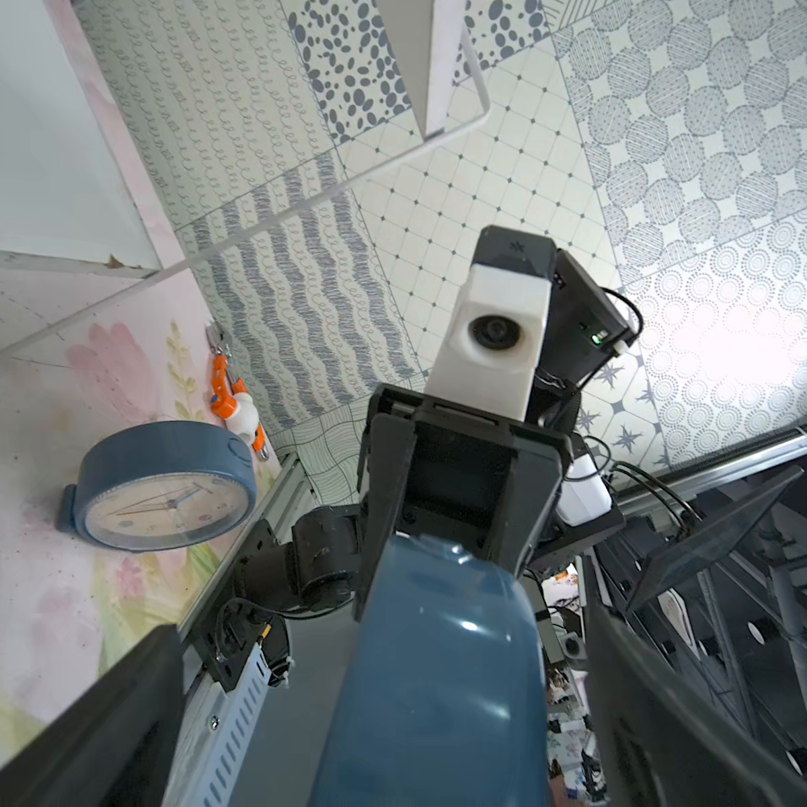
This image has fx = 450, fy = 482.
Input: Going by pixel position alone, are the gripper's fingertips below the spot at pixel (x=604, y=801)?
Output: No.
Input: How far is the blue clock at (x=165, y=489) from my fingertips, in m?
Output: About 0.269 m.
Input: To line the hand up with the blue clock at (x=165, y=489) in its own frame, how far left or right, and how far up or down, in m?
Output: Left: 0.154 m and down: 0.110 m.
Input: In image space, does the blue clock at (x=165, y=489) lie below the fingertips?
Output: No.
